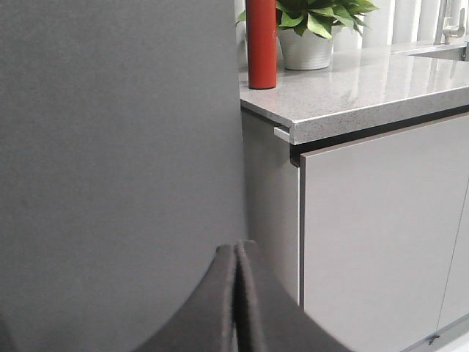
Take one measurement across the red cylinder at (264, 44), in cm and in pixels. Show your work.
Real size ≈ 6.8 cm
Endpoints: (248, 44), (276, 44)
Size in the image = 276 - 248 = 28 px
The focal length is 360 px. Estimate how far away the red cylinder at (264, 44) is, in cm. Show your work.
Distance = focal length × real size / size in the image = 360 × 6.8 / 28 = 87.4 cm
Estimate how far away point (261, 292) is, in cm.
8.2
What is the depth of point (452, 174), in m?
0.972
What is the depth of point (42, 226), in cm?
50.8
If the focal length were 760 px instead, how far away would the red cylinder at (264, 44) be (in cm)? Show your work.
Distance = focal length × real size / size in the image = 760 × 6.8 / 28 = 184.6 cm
